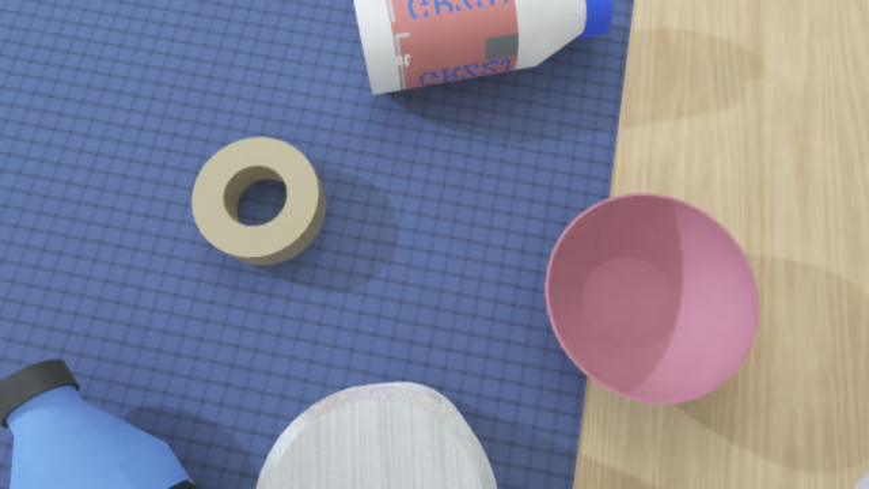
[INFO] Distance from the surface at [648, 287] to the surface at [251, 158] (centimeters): 21.0
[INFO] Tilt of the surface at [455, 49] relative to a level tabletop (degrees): 55
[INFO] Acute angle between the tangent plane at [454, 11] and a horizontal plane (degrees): 15
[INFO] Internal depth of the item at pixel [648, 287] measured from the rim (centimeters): 2.9
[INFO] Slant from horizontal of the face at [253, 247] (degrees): 0
